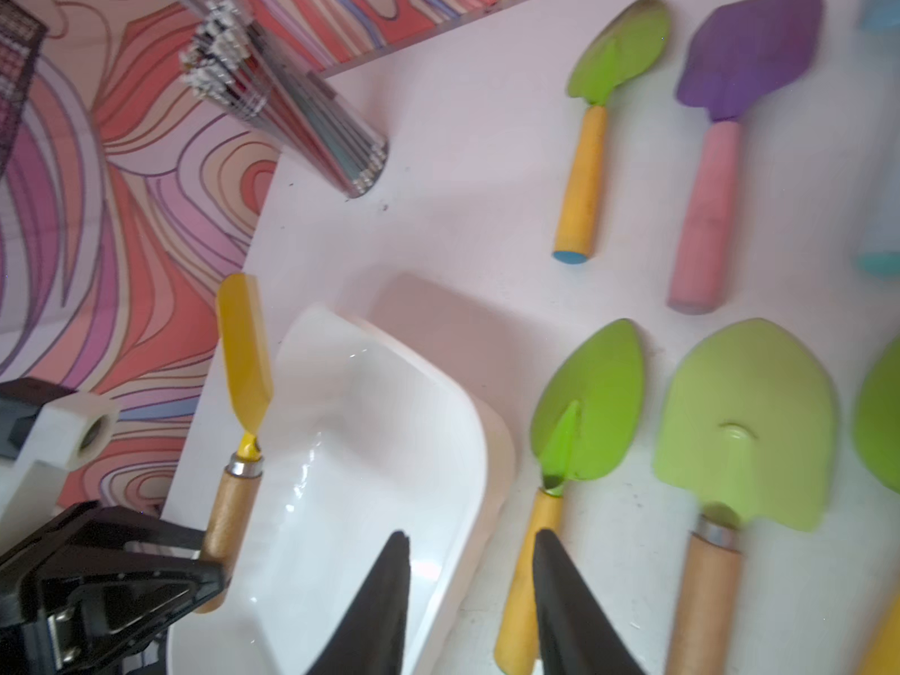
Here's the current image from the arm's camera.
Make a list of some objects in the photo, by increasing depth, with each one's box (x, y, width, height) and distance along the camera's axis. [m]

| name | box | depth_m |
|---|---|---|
| green trowel | [654, 319, 182, 356] | 0.197 |
| purple trowel | [668, 0, 156, 314] | 0.226 |
| green trowel | [494, 320, 151, 355] | 0.227 |
| green trowel | [554, 0, 116, 264] | 0.274 |
| metal rod bundle | [181, 0, 207, 197] | 0.315 |

